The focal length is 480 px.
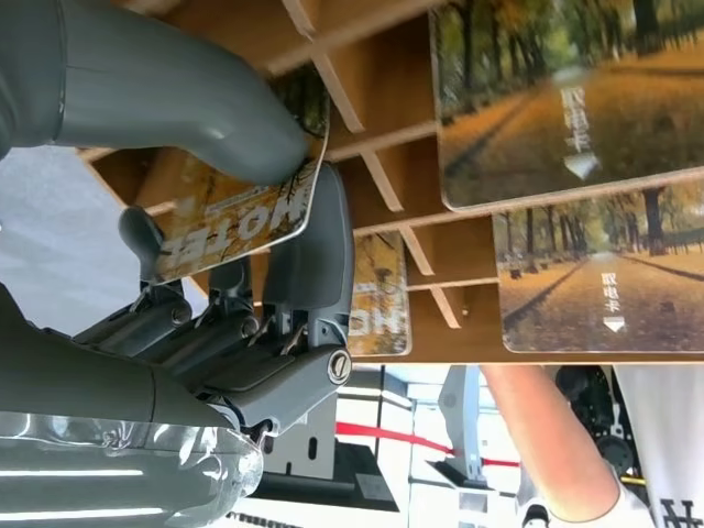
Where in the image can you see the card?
[230,209]

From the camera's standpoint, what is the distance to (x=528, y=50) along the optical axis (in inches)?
2.83

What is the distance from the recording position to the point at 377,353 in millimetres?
107

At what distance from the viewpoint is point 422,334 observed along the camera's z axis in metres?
0.115

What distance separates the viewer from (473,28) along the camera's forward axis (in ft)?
0.248

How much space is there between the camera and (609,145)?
2.59 inches

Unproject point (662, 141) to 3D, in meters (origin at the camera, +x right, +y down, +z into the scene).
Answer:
(0.039, -0.016, 0.064)

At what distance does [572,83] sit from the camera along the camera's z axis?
6.9 centimetres

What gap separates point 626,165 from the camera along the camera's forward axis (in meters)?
0.065

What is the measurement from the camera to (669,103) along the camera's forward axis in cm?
6.4

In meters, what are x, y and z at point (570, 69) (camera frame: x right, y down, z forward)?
(0.030, -0.027, 0.069)
